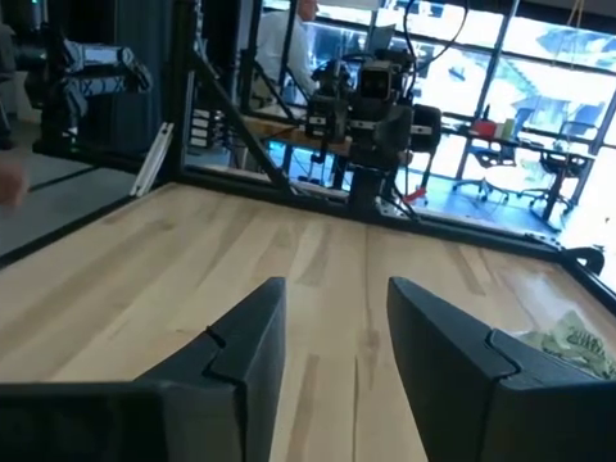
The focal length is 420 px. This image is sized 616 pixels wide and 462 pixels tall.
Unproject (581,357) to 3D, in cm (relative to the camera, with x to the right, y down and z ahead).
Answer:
(21.8, 10.1, 33.0)

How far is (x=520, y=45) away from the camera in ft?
13.69

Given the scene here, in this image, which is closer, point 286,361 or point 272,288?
point 272,288

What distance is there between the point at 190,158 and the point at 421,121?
0.52 metres

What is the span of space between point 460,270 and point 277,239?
27.8cm

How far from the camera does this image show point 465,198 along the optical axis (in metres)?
4.25

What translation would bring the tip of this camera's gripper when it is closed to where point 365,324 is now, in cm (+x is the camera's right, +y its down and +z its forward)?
(5.0, 8.0, 33.1)

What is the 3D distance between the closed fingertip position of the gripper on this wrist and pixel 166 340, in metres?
0.29

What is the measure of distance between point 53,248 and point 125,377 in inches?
9.33

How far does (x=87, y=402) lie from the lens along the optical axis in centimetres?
3.4

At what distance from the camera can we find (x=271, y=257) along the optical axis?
552 mm

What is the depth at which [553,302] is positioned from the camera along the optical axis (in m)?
0.58

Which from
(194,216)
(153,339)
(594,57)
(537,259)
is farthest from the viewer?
(594,57)

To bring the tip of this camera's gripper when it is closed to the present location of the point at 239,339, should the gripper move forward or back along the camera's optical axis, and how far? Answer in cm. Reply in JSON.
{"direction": "back", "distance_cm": 3.8}

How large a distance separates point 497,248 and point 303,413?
576mm

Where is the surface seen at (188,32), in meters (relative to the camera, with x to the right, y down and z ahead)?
(-0.199, -0.329, 0.688)

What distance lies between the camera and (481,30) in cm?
421.8

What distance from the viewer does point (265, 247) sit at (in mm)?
580

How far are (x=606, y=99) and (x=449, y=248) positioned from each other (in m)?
4.51

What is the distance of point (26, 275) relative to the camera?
41.0 cm

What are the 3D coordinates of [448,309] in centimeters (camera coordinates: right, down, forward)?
(2.9, 1.6, 8.5)

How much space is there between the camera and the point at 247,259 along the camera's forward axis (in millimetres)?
531

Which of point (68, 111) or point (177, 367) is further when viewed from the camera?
point (68, 111)

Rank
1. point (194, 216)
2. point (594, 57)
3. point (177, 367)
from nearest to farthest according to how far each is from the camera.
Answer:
point (177, 367)
point (194, 216)
point (594, 57)

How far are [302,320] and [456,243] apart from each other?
0.43 metres

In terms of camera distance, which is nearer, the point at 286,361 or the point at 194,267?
the point at 286,361

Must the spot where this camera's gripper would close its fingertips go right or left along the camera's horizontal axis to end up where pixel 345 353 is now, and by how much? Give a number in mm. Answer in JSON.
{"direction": "right", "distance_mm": 25}
